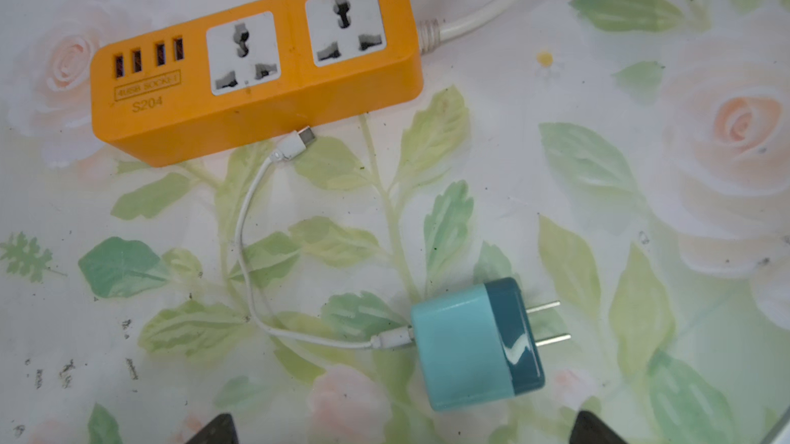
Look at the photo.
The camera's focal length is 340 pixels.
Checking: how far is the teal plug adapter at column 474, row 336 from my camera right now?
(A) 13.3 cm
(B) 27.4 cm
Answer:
A
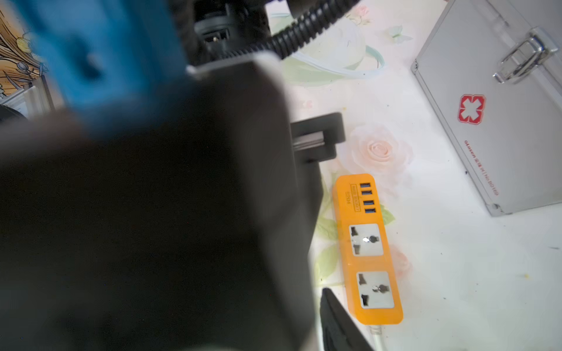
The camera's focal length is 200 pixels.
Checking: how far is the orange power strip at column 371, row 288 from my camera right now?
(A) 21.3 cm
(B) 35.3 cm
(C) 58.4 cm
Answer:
A
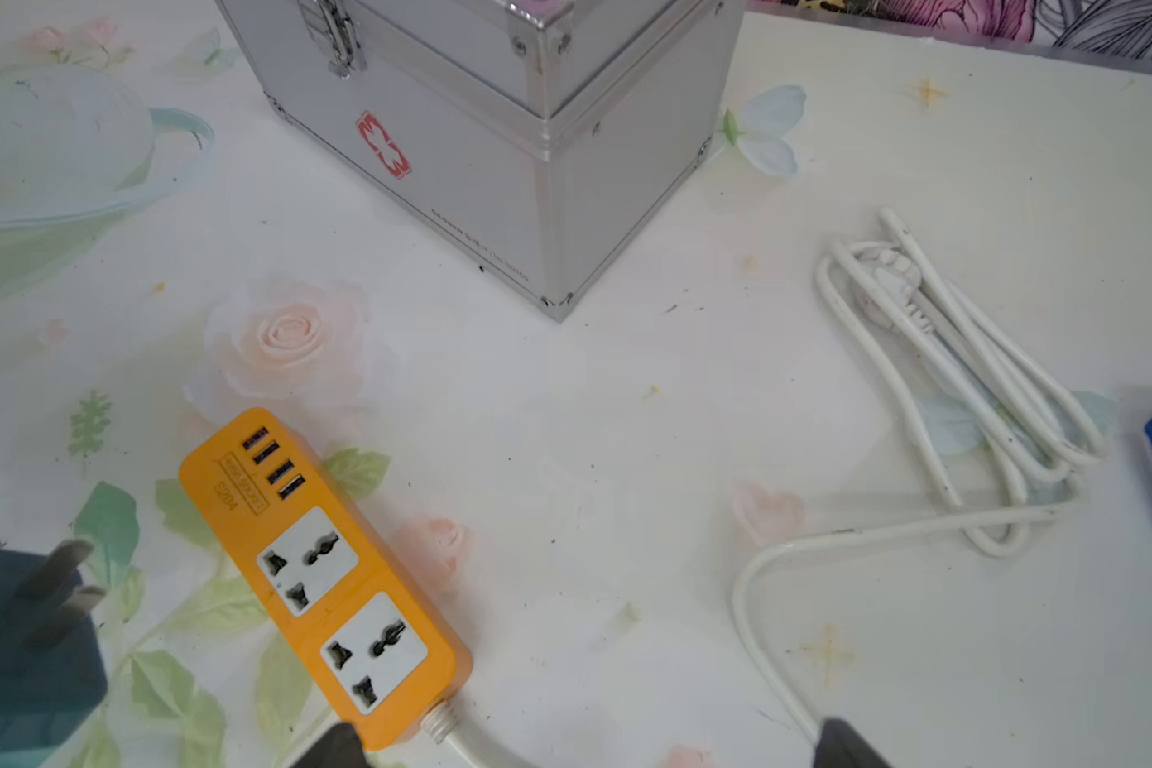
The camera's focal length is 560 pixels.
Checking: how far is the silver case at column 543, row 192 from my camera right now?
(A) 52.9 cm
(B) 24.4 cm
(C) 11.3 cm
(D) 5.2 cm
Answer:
B
